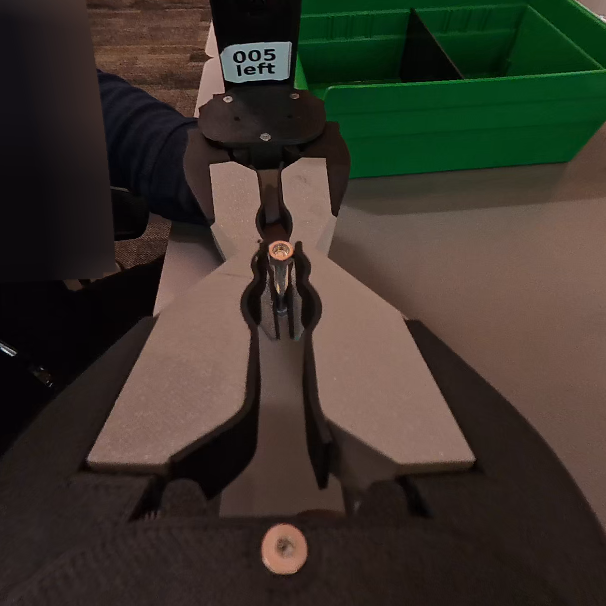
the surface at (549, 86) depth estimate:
32.4 cm
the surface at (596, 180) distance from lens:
40.2 cm
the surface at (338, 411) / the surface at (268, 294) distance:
10.0 cm
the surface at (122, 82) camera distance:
35.1 cm
